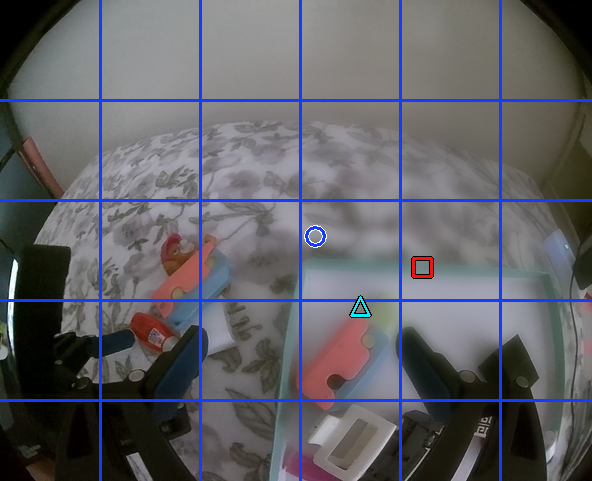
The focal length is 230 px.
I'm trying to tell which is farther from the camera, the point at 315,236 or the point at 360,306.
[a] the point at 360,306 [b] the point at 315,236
b
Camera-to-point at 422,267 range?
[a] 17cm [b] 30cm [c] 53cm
a
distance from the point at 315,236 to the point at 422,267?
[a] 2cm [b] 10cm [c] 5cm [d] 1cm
b
